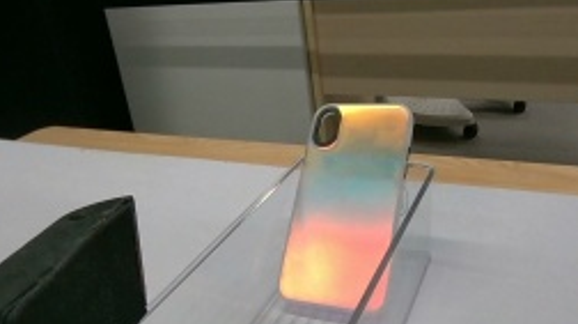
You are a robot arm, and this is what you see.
Can I get the width of the phone?
Answer: Roughly 0.071 metres.
how long the phone is?
Answer: Roughly 0.142 metres.
Need depth of the phone from the camera.
Answer: Roughly 0.345 metres.
